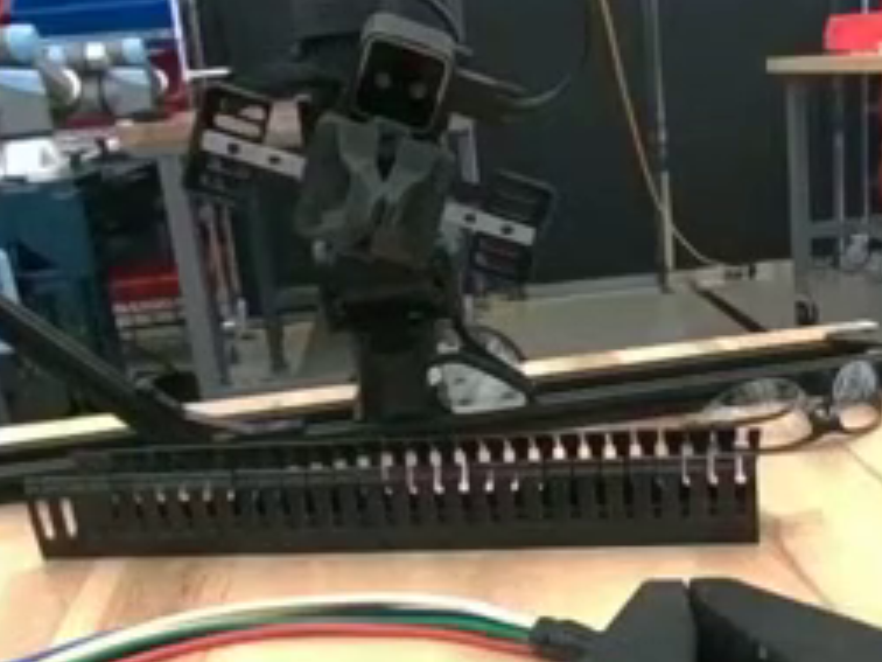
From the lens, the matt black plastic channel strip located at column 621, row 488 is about fifty-nine centimetres away.
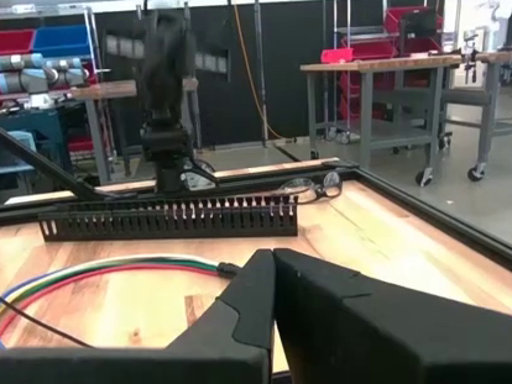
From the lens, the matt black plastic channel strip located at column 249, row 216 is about fifty-nine centimetres away.
